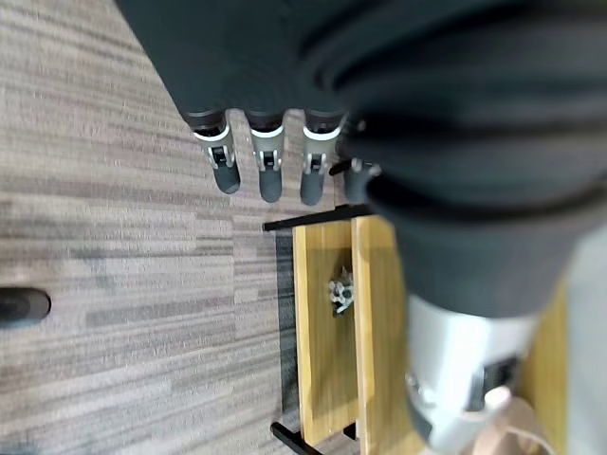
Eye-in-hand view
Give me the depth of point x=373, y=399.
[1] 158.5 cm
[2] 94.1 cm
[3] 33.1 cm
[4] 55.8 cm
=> [4]
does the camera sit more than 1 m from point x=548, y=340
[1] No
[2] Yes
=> [1]
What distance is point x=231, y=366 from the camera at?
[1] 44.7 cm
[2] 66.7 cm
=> [2]
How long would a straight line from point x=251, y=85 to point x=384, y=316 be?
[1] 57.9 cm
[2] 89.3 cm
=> [1]
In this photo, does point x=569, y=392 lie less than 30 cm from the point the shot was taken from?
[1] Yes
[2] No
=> [2]
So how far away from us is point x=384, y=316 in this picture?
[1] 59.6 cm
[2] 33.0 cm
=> [1]
